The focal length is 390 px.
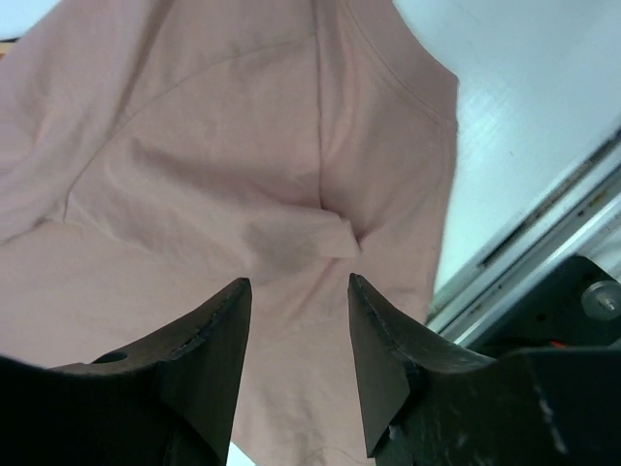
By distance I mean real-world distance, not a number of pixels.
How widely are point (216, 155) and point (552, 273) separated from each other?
24.7 cm

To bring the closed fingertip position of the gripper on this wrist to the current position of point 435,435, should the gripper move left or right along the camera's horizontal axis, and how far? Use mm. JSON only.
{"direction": "right", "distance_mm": 24}

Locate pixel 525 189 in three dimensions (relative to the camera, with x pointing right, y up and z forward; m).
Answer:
(0.138, 0.030, 0.247)

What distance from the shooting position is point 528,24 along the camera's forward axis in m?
0.214

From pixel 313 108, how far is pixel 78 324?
25.7cm

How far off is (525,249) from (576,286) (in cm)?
4.5

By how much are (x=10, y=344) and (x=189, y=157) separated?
23.8cm

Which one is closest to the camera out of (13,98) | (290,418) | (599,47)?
(599,47)

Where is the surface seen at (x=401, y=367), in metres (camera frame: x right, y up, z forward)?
(0.016, -0.023, 0.067)

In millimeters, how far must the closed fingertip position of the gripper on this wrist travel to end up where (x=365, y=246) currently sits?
127

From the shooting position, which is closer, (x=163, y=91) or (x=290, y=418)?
(x=163, y=91)

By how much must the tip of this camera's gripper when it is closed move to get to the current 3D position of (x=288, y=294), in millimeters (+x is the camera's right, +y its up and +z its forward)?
(-12, -24, 135)

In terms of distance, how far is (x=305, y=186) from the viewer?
25.7 cm

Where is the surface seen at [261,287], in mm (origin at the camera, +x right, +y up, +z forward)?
(-37, -38, 283)

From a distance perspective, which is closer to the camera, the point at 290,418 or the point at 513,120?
the point at 513,120

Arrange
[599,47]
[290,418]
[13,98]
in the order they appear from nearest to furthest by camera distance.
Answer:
[599,47] < [13,98] < [290,418]

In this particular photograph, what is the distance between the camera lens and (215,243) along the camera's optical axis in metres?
0.275

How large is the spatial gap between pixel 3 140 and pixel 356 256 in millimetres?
256

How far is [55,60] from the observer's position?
22.9cm

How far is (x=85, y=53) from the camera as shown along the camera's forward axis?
0.228 metres

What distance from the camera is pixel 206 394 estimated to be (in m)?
0.090

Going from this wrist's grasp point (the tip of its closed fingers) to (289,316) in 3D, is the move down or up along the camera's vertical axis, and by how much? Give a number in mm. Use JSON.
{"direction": "down", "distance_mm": 42}

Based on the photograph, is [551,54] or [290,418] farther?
[290,418]

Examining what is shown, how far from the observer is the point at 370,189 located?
254mm

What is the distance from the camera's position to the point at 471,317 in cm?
29.6

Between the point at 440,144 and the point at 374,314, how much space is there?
170 millimetres

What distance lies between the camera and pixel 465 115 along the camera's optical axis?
234mm
